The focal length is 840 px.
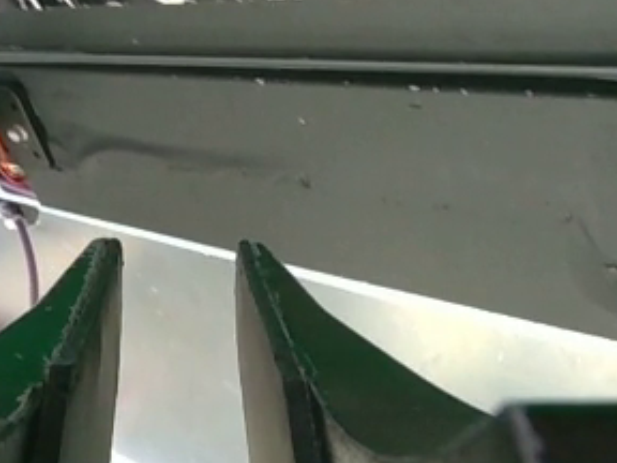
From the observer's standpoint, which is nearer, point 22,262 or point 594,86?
point 594,86

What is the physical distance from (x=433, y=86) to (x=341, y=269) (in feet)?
0.451

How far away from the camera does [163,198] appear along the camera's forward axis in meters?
0.525

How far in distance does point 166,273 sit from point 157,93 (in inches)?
6.47

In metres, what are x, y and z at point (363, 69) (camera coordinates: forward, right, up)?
(0.379, 0.024, 0.073)

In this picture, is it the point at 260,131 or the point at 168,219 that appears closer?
the point at 260,131

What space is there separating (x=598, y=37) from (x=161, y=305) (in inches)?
15.46

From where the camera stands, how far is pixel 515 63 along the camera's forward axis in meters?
0.338

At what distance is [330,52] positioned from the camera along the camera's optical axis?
382 mm

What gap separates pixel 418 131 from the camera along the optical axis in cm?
37.4

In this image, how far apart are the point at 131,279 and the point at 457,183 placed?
1.050 feet

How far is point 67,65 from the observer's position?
504 mm

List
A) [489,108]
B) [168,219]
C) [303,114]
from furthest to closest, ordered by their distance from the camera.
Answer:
[168,219], [303,114], [489,108]

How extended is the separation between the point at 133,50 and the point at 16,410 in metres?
0.413

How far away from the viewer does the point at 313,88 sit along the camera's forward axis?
0.394 meters

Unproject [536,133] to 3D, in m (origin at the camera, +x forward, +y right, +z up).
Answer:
(0.340, 0.088, 0.039)

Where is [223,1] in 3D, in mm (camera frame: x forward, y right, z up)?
(393, -40, 110)

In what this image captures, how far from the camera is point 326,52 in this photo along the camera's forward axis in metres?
0.384

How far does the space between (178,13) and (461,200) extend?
0.169 m

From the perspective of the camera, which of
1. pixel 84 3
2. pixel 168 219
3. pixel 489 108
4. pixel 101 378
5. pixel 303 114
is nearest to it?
pixel 101 378

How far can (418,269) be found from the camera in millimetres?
427

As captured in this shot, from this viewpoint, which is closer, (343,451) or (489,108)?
(343,451)

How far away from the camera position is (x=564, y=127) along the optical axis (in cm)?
33.2
